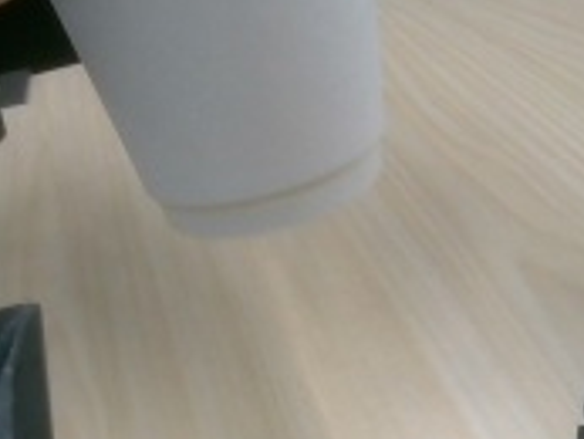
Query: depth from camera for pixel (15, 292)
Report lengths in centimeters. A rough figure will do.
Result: 30 centimeters.
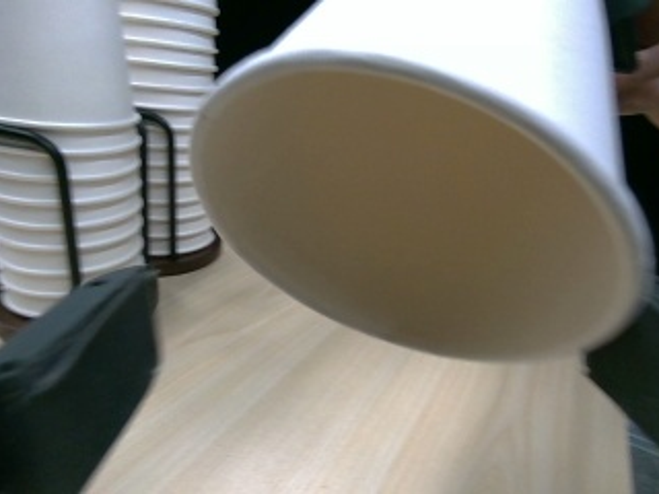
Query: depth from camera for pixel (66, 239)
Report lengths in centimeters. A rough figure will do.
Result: 25 centimeters.
